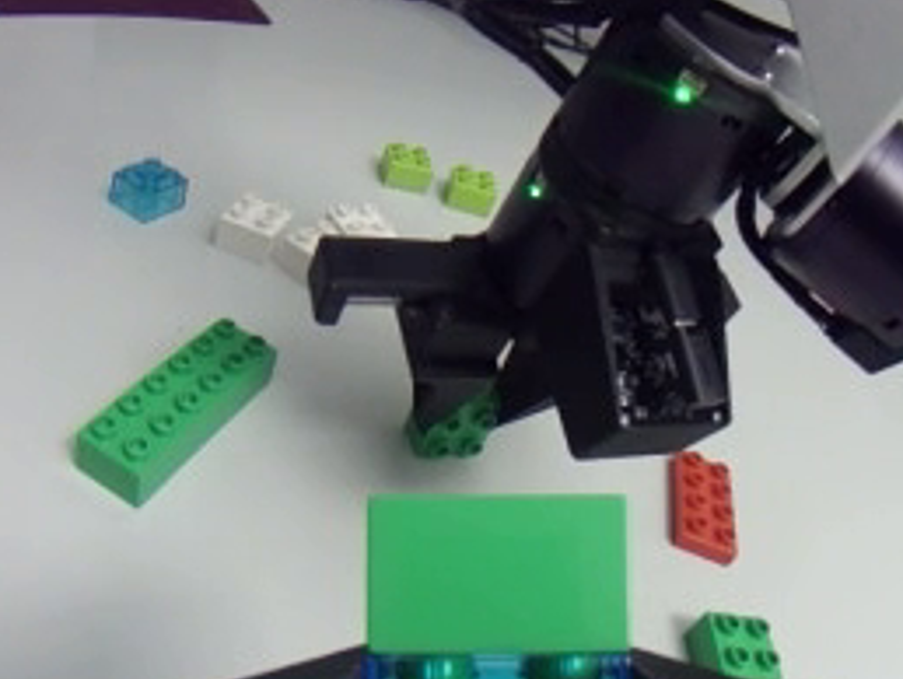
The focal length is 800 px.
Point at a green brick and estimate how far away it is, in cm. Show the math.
Location: (502, 575)
Edge pixels: (365, 573), (628, 573)
Apparent size = 628 - 365 = 263 px
True size ~ 3.2 cm
Depth = focal length * true size / apparent size = 800 * 3.2 / 263 = 9.7 cm
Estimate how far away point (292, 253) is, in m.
0.395
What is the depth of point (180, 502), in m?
0.276
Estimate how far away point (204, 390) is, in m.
0.294
